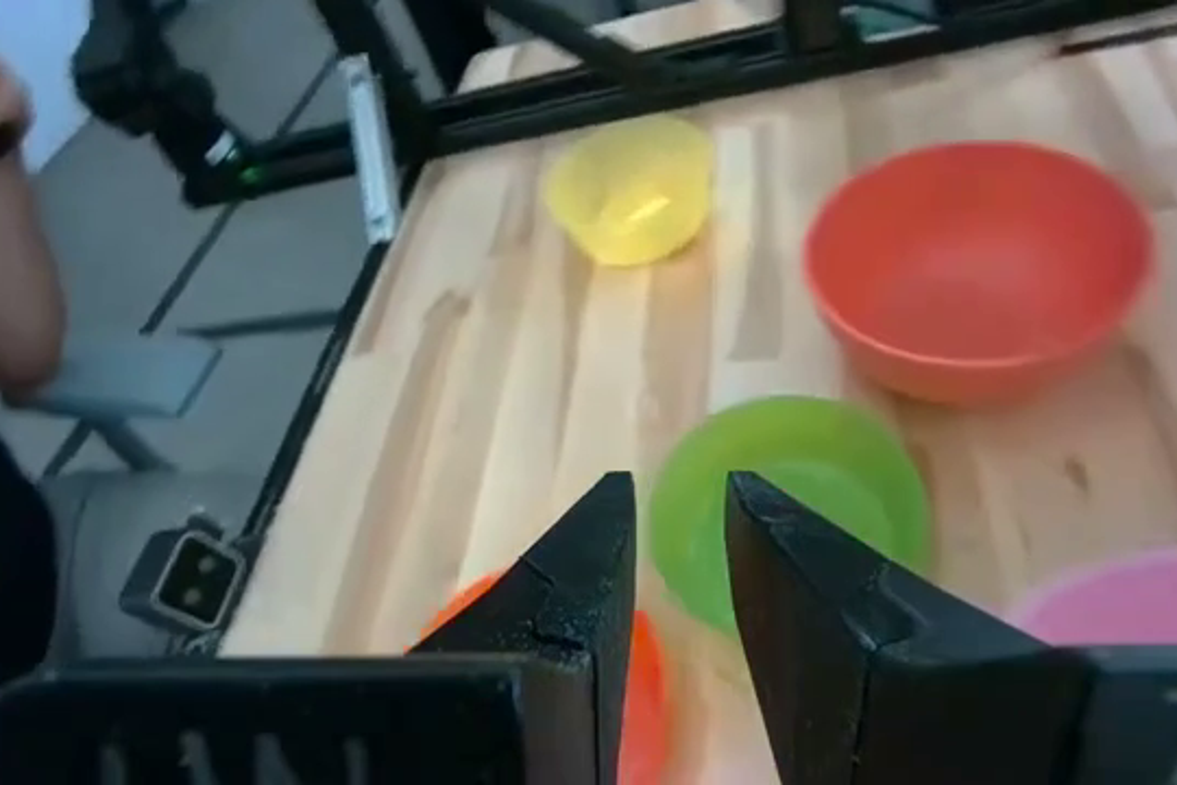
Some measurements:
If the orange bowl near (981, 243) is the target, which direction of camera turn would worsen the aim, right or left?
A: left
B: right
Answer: A: left
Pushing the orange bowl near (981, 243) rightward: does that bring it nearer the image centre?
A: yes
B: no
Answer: B: no
